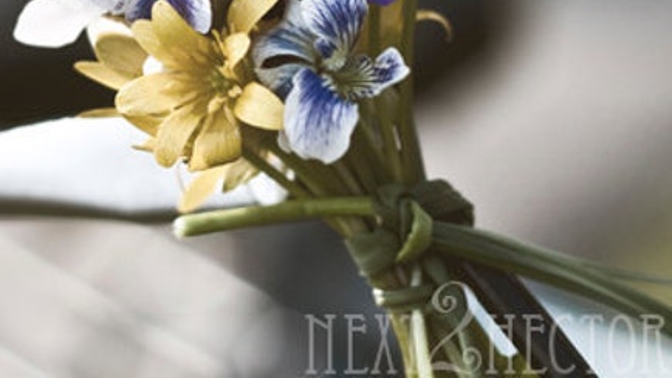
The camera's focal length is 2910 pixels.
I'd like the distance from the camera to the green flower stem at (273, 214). 291 mm.
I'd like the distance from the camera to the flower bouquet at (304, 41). 288 mm.
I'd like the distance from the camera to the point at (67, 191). 346 mm.
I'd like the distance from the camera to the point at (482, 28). 601 mm.
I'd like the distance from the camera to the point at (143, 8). 293 mm.
